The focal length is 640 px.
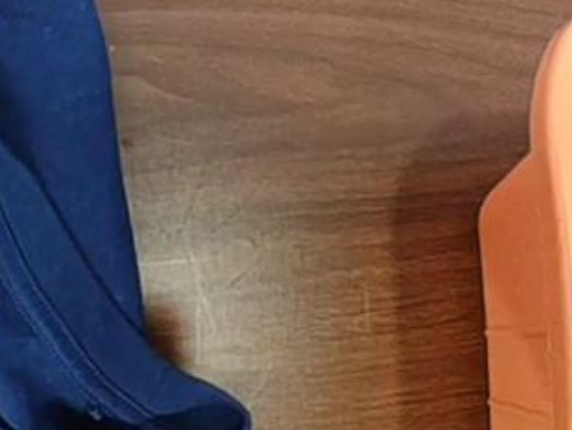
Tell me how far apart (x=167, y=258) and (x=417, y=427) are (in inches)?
4.40

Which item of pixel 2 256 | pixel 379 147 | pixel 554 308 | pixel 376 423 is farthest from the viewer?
pixel 379 147

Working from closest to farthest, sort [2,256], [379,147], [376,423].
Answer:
1. [2,256]
2. [376,423]
3. [379,147]

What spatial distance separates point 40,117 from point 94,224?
0.133ft

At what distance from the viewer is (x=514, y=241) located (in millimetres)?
197

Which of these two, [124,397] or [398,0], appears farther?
[398,0]

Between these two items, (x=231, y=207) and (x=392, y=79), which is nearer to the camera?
(x=231, y=207)

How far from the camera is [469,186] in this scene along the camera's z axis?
0.25 m

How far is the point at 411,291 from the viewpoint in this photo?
23.7 centimetres

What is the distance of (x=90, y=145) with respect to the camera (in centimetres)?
20.6

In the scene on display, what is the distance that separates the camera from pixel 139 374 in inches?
7.89

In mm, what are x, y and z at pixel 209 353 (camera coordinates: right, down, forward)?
(-26, 48, 217)

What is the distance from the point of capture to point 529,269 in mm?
182

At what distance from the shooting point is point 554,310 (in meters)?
0.13

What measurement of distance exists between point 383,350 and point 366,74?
0.353ft

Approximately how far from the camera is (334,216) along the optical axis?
0.774 feet

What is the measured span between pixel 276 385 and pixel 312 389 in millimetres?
13

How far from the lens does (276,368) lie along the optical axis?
221 millimetres

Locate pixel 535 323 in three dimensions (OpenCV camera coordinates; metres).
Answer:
(0.076, 0.032, 0.181)

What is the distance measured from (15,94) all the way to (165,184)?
2.45 inches

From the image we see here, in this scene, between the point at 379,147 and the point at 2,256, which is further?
the point at 379,147

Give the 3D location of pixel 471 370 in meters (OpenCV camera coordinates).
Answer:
(0.073, 0.060, 0.236)

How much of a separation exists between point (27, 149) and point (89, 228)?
0.111ft
